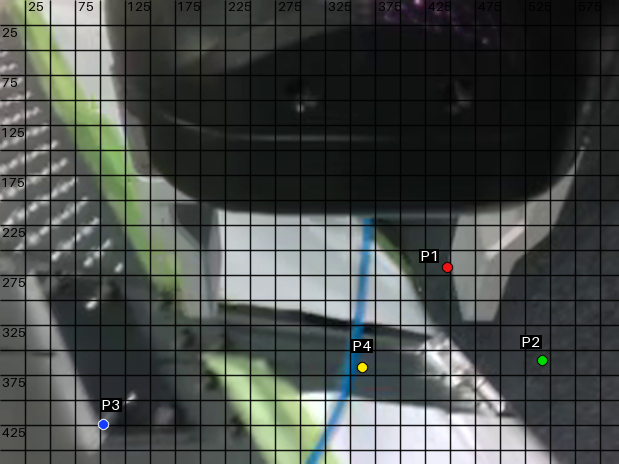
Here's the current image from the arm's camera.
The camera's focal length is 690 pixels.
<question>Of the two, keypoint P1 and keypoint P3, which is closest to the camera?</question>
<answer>keypoint P3</answer>
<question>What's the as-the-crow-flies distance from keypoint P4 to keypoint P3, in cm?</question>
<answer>~27.2 centimetres</answer>
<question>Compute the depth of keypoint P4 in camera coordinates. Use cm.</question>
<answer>~51.5 centimetres</answer>
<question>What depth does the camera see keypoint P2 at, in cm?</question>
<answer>~60.3 centimetres</answer>
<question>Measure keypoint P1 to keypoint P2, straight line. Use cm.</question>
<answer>~12.8 centimetres</answer>
